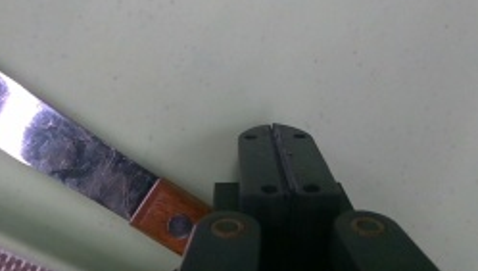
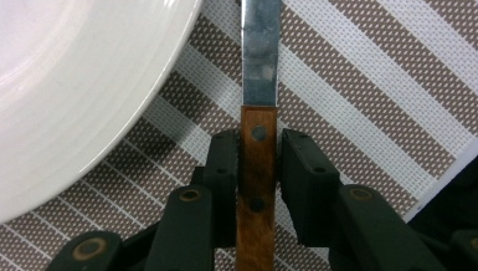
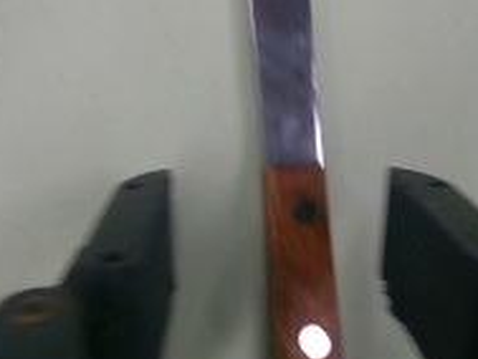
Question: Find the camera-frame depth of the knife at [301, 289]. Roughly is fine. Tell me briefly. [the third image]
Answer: The knife at [301, 289] sits about 0.10 meters away.

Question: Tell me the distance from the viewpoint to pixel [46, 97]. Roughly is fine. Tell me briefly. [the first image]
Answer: Approximately 0.10 meters.

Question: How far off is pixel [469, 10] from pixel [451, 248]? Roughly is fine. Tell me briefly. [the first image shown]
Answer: About 0.07 meters, straight-line.

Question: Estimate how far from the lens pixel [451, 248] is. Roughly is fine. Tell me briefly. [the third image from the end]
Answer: Looks like 0.13 meters.

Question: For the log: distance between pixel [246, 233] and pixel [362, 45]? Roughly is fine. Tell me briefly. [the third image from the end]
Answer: Close to 0.07 meters.

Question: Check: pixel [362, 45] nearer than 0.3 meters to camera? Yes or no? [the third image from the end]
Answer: Yes

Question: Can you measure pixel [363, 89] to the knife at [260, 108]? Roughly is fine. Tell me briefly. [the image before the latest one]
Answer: approx 0.04 meters

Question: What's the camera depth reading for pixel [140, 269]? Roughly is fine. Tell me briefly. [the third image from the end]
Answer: Roughly 0.10 meters from the viewpoint.

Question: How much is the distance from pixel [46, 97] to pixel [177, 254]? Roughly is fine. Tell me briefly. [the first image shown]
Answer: 0.05 meters

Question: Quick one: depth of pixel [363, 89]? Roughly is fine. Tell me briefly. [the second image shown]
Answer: The depth is 0.11 meters.

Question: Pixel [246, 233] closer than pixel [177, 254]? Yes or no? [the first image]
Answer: Yes

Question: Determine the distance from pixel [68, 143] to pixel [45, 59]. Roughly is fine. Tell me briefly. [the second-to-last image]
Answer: The distance is about 0.04 meters.

